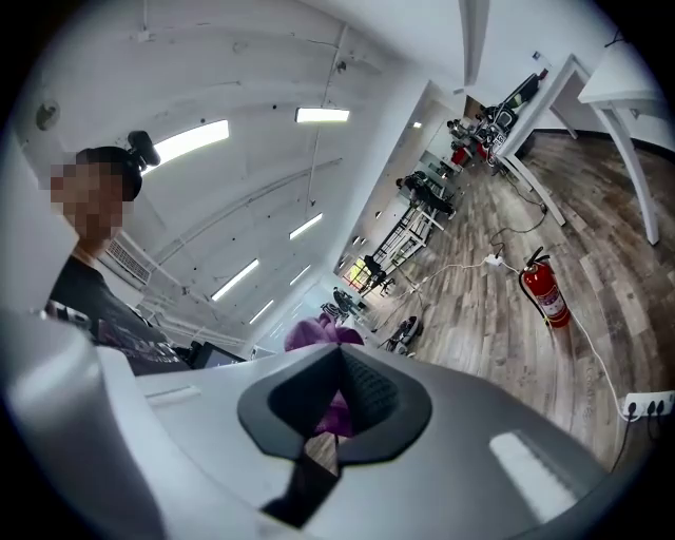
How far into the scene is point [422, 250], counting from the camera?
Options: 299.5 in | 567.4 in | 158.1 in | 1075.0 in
158.1 in
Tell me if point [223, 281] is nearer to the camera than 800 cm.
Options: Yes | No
Yes
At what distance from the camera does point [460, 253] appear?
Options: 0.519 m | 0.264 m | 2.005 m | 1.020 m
2.005 m
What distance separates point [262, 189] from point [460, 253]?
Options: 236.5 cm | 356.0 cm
356.0 cm
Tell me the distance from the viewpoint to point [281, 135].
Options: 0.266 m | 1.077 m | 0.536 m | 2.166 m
2.166 m
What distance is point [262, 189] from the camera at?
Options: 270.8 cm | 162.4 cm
270.8 cm
